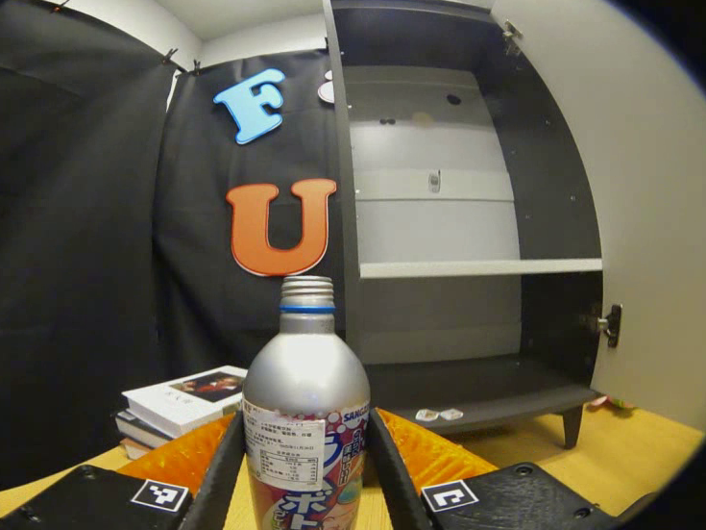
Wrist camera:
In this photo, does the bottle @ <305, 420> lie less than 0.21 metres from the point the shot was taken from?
yes

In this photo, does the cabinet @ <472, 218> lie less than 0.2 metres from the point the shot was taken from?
no

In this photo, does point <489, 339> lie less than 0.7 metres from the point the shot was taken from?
yes

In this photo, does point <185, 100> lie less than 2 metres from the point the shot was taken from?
yes

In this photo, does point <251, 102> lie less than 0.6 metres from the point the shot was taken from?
no

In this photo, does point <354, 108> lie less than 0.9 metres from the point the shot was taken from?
yes

